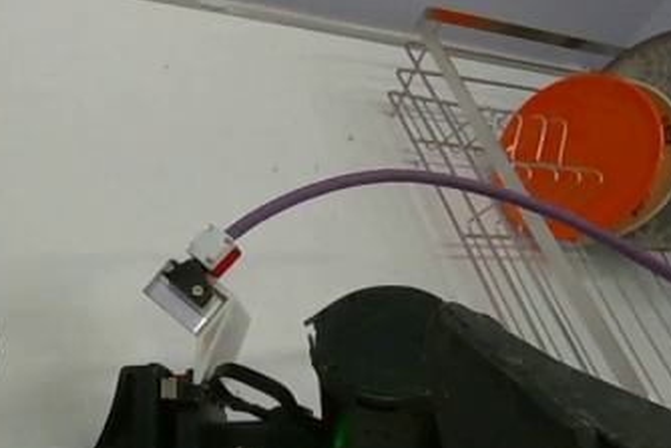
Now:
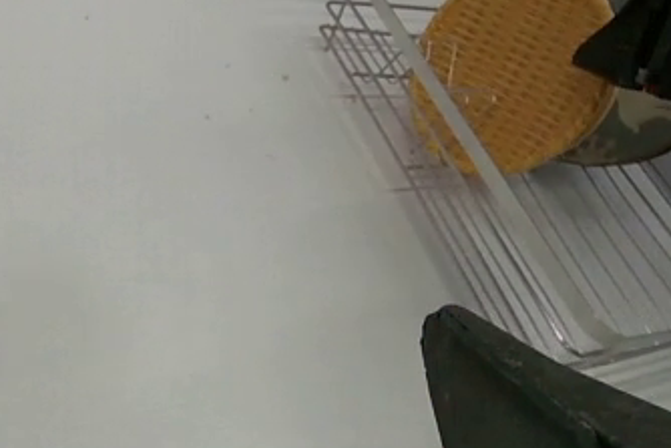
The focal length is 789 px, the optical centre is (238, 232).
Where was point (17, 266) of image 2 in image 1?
[84, 296]
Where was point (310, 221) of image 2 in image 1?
[366, 280]
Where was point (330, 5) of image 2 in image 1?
[400, 72]
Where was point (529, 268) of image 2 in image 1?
[581, 346]
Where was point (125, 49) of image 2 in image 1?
[201, 99]
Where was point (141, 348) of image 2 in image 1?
hidden
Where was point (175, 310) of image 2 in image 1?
hidden
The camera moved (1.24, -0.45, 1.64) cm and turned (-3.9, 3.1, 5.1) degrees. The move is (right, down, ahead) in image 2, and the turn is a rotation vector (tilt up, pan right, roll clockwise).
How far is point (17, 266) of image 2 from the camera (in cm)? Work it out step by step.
In image 1: (84, 296)
Lens distortion: small
With the camera's turn undone = (84, 296) rotated by (3.9, -3.1, -5.1) degrees = (44, 258)
Parallax in x = 44 − 17 = 27 px
Pixels from centre = 44 − 238 = -194 px
Depth = (focal length × move right − pixels from centre × move ahead) ÷ parallax = (789 × 1.24 − (-194) × 1.64) ÷ 27 = (978.36 − (-318.16)) ÷ 27 = 1296.52 ÷ 27 = 48.0 cm
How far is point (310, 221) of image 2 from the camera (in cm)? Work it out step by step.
In image 1: (366, 280)
Lens distortion: small
With the camera's turn undone = (366, 280) rotated by (3.9, -3.1, -5.1) degrees = (324, 217)
Parallax in x = 324 − 310 = 14 px
Pixels from centre = 324 − 238 = 86 px
Depth = (focal length × move right − pixels from centre × move ahead) ÷ parallax = (789 × 1.24 − 86 × 1.64) ÷ 14 = (978.36 − 141.04) ÷ 14 = 837.32 ÷ 14 = 59.8 cm
